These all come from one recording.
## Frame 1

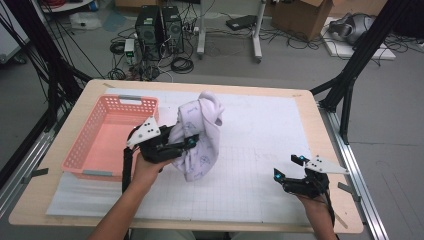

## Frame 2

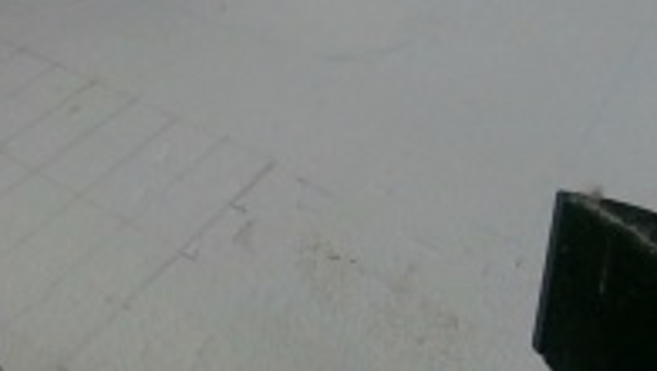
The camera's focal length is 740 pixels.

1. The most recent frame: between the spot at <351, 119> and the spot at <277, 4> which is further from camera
spot at <277, 4>
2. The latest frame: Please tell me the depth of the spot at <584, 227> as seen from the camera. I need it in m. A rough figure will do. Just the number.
0.10
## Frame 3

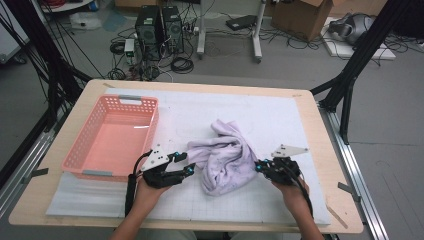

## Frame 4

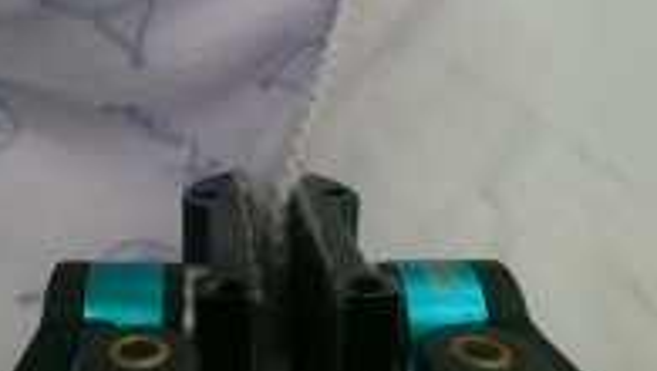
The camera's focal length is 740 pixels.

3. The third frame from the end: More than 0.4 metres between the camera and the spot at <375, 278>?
no
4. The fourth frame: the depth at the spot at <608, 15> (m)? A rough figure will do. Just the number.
0.19
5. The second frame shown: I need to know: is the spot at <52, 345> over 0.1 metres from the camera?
yes
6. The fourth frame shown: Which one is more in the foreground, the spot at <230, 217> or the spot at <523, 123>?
spot at <230, 217>
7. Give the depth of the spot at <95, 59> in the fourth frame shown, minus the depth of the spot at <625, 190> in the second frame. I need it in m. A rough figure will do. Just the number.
-0.11
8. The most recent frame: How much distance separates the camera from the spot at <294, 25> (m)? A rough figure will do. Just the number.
0.13
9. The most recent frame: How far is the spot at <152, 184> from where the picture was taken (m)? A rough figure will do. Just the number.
0.14
